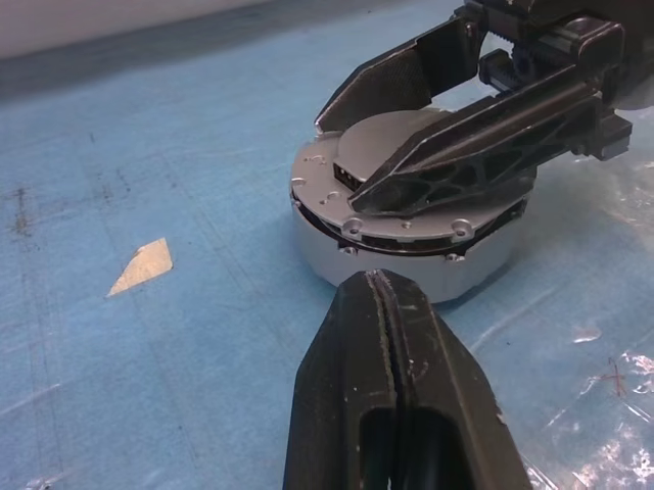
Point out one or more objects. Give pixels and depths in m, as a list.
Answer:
- flat lid [393,134]: 0.161 m

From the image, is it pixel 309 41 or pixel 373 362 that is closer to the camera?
pixel 373 362

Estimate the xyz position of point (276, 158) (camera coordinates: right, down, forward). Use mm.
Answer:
(-31, -55, 249)

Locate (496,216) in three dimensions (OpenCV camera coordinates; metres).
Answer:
(0.057, -0.010, 0.136)

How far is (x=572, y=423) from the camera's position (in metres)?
0.121

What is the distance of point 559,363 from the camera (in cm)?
13.6

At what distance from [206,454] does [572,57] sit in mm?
159

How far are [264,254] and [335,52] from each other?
27.6 cm

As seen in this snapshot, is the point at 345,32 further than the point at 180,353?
Yes

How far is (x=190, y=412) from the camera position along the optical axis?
13.4cm

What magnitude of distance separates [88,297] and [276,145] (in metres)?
0.142

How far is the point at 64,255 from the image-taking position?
19.7cm

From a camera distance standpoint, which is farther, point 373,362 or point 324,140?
point 324,140

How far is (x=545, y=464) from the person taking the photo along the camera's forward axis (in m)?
0.114

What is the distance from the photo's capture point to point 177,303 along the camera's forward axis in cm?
16.9

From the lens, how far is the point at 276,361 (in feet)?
0.476

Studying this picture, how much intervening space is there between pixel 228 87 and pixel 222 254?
205 mm

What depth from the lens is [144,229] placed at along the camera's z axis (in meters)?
0.208
